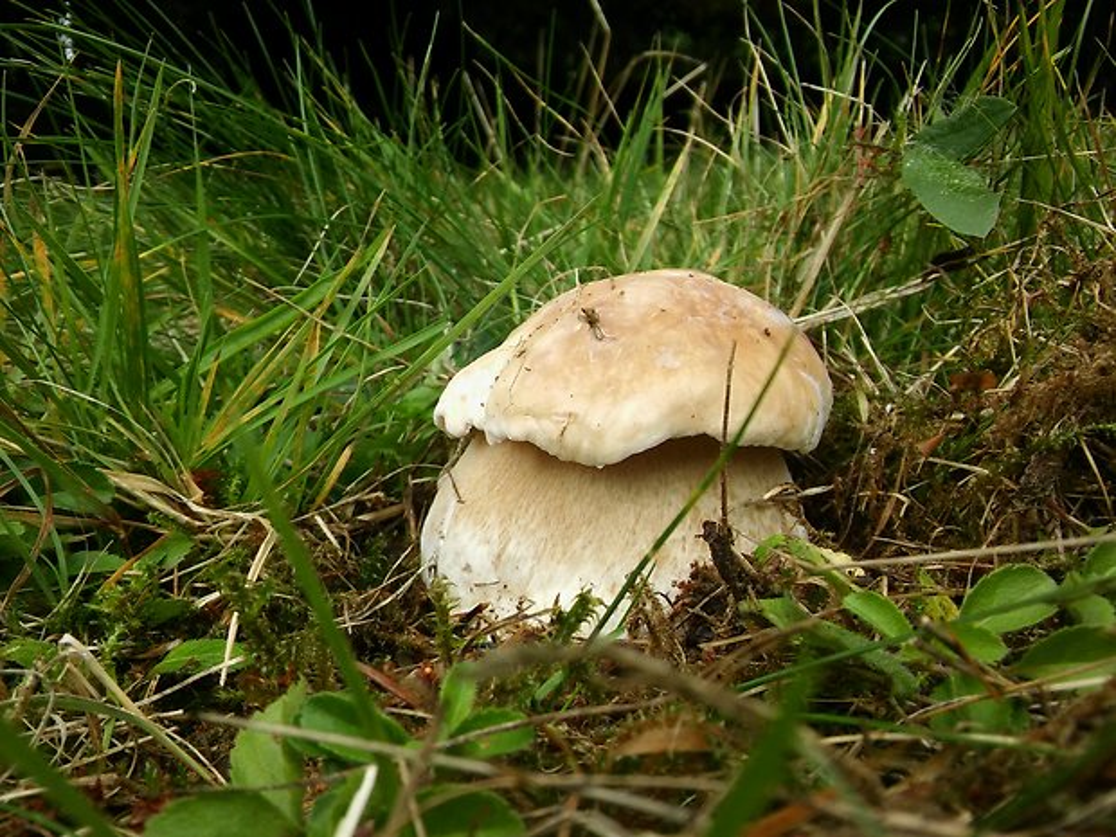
- Is the blade of grass over mushroom @ (690, 504) nearer the camera than the mushroom @ (620, 440) is?
- yes
- Looking at this photo, what's the depth of pixel (267, 261)? In cm, please.
- It's about 51.3 centimetres away.
- Give the depth of the mushroom cap @ (643, 371) relative to the camera. In cm, please.
- About 34.1 centimetres from the camera.
- please estimate depth for the small green leaf @ (270, 756)
In cm, please.
- 25.7 centimetres.
- Checking: how far is the green foliage @ (951, 166) from my camera right now? In cm, please.
- The camera is 41.1 centimetres from the green foliage @ (951, 166).
- How far is the green foliage @ (951, 166) to the small green leaf @ (270, 756)? In cm, please.
- It comes to 28.0 centimetres.
- Please identify which of pixel (557, 513) and pixel (263, 125) is nearest the camera.
- Pixel (557, 513) is closer to the camera.
